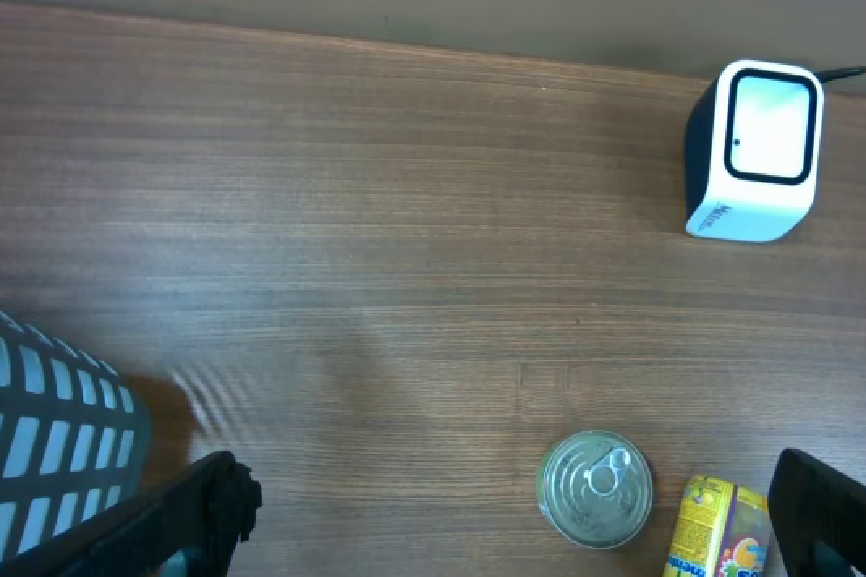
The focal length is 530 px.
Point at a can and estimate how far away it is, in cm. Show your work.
Position in the image: (593, 475)
Endpoints: (555, 446), (639, 530)
Apparent span = √((639 − 555)² + (530 − 446)²) = 119 px
Real span ≈ 7.7 cm
Depth = focal length × real span / apparent span = 530 × 7.7 / 119 = 34.3 cm
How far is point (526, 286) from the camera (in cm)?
41.8
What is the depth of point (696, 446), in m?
0.40
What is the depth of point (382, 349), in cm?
39.0
